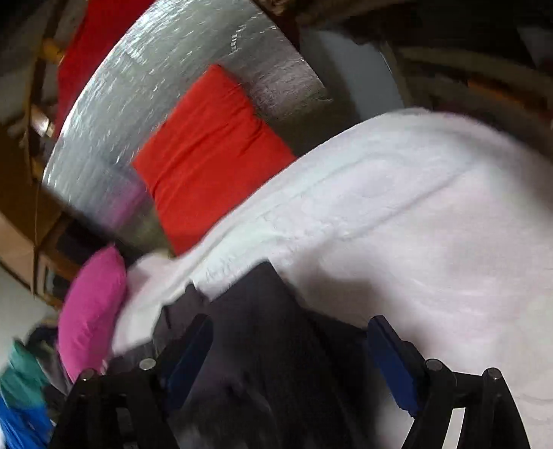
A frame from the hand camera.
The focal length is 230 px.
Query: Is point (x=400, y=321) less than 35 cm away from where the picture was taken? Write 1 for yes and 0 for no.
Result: 1
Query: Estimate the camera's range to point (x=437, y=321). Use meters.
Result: 0.129
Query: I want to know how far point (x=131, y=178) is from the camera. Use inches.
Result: 27.0
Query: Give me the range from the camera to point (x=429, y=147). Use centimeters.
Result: 23.3
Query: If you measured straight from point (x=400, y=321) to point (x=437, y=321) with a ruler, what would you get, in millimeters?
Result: 30
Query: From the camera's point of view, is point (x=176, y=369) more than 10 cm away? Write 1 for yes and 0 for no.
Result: 0
